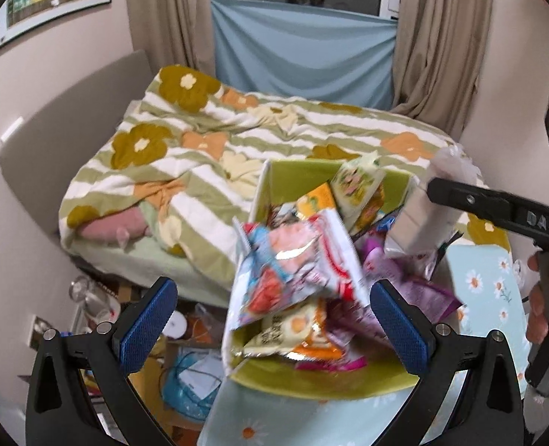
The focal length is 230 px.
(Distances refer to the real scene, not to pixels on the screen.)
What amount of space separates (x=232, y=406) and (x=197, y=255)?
0.416 meters

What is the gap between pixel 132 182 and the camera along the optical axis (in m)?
0.655

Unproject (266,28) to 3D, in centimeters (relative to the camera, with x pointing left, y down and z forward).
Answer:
(5.0, -115.6, 101.2)

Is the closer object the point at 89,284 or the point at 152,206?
the point at 152,206

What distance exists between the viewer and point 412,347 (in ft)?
0.218

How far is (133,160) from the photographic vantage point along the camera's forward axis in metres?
0.742

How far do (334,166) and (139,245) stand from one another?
25.26 inches

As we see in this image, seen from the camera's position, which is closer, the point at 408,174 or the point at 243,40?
the point at 408,174

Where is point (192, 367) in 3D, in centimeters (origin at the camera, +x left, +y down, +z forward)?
(29.9, 52.9, 68.5)

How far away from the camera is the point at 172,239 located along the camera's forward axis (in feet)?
2.021

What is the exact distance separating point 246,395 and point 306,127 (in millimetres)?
949

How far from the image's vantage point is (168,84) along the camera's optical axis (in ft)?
2.748

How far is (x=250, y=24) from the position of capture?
99.1 centimetres

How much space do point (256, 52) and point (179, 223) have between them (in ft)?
3.977

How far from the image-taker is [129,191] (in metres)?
0.640

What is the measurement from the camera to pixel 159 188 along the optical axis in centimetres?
68.3

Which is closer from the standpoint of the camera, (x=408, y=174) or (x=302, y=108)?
(x=408, y=174)

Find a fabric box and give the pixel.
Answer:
(313, 386)
